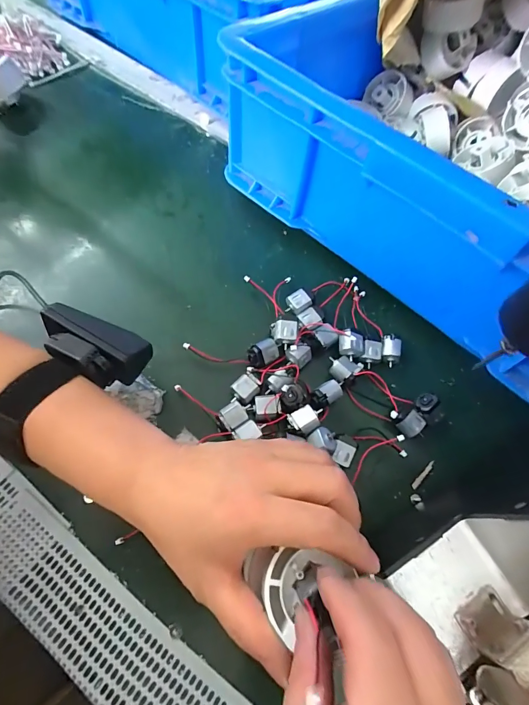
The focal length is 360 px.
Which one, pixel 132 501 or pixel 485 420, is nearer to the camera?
pixel 132 501

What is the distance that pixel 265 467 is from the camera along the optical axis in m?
0.19

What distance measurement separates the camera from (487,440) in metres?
0.29

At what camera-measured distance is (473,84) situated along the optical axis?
0.38 m

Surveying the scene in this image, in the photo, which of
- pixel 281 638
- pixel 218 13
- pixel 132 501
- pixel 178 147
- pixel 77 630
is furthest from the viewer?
pixel 178 147

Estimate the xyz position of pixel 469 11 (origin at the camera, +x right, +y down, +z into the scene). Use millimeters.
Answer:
(185, -308, 328)

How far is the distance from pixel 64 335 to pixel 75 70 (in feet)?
1.40

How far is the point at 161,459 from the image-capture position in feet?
0.67

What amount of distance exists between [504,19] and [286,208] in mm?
305

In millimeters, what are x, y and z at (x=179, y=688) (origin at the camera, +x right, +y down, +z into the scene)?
(-51, 201, 217)

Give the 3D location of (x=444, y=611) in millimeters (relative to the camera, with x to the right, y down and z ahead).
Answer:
(88, 126, 177)

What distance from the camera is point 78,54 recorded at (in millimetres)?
467

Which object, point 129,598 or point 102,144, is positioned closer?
point 129,598

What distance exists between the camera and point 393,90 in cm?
41.4

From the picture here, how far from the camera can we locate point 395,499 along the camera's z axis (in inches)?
10.73

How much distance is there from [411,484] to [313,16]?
391mm

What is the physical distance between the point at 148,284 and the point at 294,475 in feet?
0.76

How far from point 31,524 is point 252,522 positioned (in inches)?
6.96

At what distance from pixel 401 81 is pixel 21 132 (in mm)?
431

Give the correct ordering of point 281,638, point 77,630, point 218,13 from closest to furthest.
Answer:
point 281,638
point 77,630
point 218,13

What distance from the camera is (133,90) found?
451mm

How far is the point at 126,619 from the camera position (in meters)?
0.23

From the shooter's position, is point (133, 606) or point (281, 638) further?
point (133, 606)
